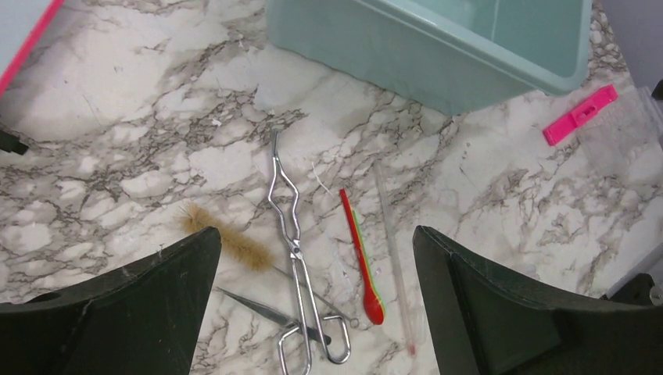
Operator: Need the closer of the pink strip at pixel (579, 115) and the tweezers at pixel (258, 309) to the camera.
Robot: The tweezers.
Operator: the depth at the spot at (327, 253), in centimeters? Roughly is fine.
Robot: About 35cm.
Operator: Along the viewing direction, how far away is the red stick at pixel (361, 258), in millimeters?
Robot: About 353mm.
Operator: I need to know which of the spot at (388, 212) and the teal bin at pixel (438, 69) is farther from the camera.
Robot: The spot at (388, 212).
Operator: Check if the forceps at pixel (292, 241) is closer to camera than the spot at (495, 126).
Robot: Yes.
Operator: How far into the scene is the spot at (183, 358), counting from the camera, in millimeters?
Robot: About 111mm.
